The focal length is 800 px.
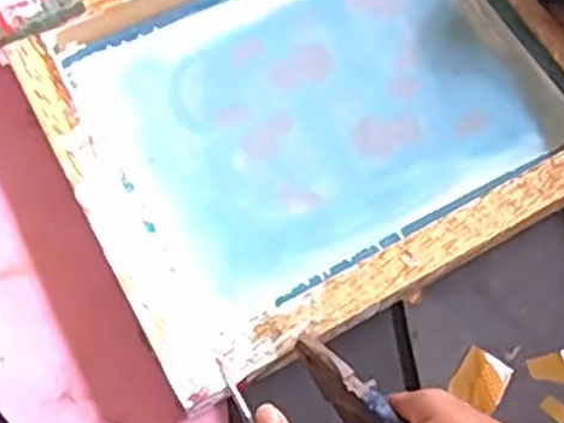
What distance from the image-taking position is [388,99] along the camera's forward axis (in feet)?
2.313

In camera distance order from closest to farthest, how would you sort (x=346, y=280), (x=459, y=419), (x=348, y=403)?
(x=459, y=419) < (x=348, y=403) < (x=346, y=280)

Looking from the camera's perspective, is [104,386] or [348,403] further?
[104,386]

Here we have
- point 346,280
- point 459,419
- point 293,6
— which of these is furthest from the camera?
point 293,6

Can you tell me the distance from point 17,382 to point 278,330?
0.656 feet

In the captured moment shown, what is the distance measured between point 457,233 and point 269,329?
16.6cm

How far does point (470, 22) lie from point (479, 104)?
9.1cm

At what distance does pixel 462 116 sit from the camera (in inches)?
27.28

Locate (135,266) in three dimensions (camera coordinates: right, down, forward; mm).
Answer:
(-110, 42, 611)

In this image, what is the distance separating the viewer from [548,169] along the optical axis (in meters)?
0.642

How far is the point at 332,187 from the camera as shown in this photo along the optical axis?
67.2 cm

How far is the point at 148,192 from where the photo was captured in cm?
65.4

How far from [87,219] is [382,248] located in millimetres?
232

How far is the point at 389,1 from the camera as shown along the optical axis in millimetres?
743

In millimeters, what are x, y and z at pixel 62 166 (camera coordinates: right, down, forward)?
(-171, -35, 633)

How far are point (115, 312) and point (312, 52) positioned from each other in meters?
0.294

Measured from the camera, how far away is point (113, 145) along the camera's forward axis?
26.16 inches

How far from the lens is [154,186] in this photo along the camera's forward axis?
65.9 centimetres

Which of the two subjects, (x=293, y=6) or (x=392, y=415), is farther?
(x=293, y=6)

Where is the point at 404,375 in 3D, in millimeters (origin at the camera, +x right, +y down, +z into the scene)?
(95, 127, 615)

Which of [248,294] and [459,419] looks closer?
[459,419]

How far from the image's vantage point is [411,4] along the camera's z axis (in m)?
0.742

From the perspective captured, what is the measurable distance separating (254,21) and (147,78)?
115mm
